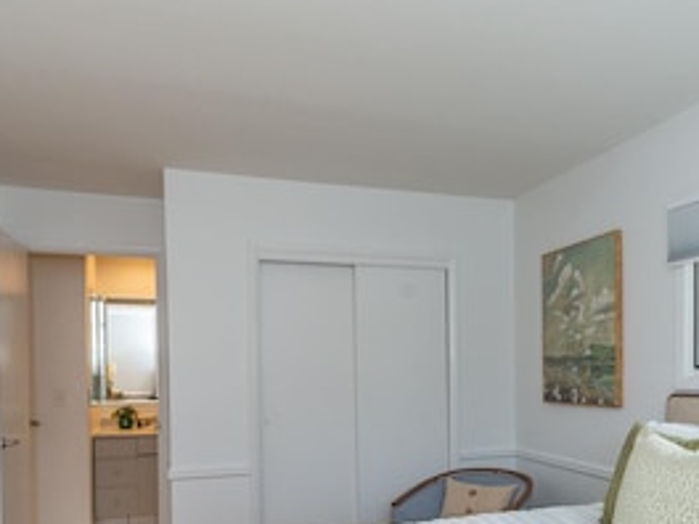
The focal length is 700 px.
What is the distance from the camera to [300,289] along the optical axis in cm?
432

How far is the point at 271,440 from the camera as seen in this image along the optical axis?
4147mm

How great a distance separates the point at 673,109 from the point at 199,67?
1.94m

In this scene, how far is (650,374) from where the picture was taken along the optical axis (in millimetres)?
3033

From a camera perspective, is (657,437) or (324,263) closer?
(657,437)

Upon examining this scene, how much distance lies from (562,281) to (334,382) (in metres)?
1.51

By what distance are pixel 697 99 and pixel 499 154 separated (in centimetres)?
106

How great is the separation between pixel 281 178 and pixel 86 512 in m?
3.06

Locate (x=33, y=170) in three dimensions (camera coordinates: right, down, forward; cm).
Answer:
(-167, -44, 425)

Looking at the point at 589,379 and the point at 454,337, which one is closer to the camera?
the point at 589,379

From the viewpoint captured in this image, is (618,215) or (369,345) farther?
(369,345)

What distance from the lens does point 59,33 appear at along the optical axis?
260 cm

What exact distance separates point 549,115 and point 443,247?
1.50 metres

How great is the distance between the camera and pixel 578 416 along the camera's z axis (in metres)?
3.60

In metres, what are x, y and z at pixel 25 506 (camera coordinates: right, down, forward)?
(-1.86, 1.46, 4.22)

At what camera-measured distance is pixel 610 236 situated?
3.43 meters

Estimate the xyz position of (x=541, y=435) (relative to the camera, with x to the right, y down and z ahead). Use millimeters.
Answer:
(1177, 1059, 3994)

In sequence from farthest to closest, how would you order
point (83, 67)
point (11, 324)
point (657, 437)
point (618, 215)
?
point (11, 324) → point (618, 215) → point (83, 67) → point (657, 437)

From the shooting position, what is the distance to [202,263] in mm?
4110

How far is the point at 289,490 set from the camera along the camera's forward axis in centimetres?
411

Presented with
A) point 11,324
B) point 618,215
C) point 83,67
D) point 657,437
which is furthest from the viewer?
point 11,324

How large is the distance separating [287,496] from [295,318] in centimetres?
107

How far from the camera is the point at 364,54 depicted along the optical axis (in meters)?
2.64
